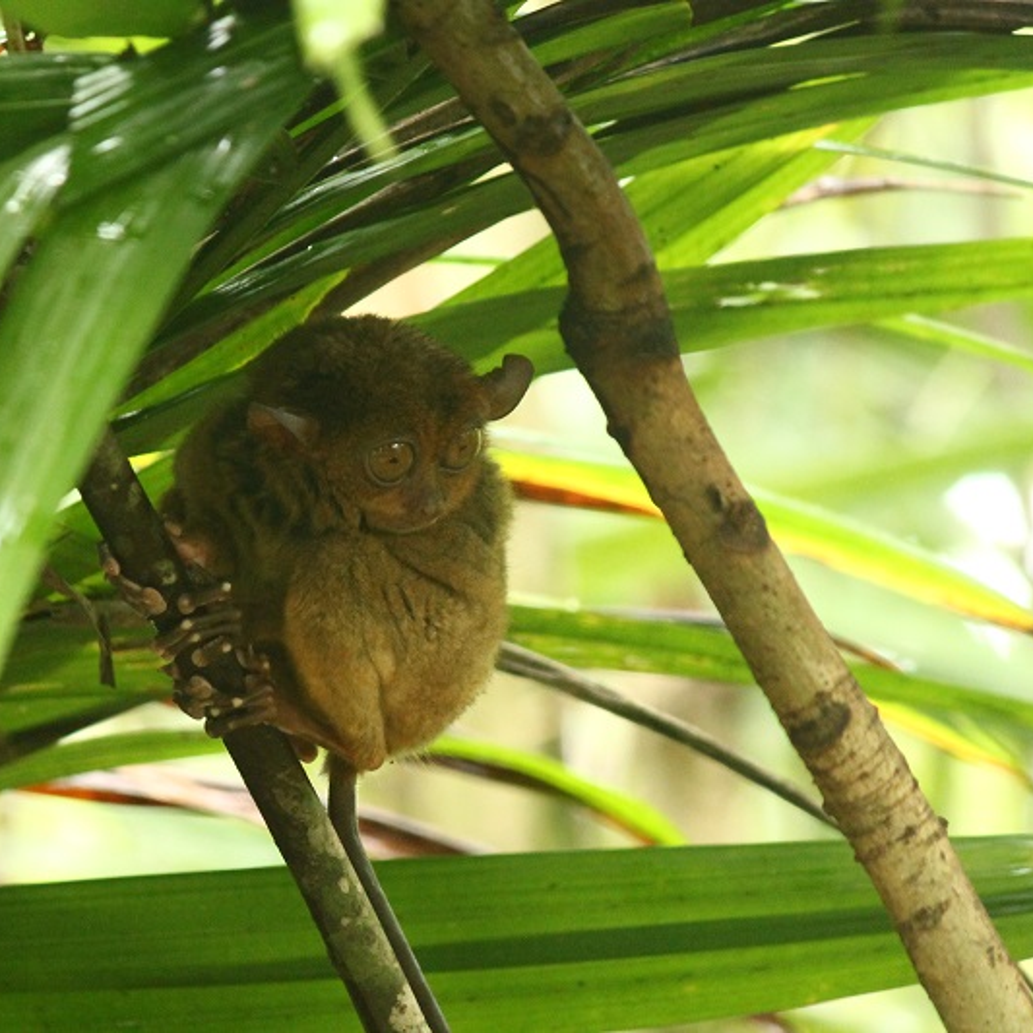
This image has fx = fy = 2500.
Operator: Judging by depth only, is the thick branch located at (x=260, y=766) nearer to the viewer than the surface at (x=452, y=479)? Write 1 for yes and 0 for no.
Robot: 1
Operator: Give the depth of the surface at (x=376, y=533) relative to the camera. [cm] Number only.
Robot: 79.8
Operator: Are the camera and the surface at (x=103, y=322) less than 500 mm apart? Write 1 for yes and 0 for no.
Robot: 1
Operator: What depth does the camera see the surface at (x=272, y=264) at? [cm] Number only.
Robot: 62.5
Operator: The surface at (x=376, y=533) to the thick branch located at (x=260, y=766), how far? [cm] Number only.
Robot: 20.8
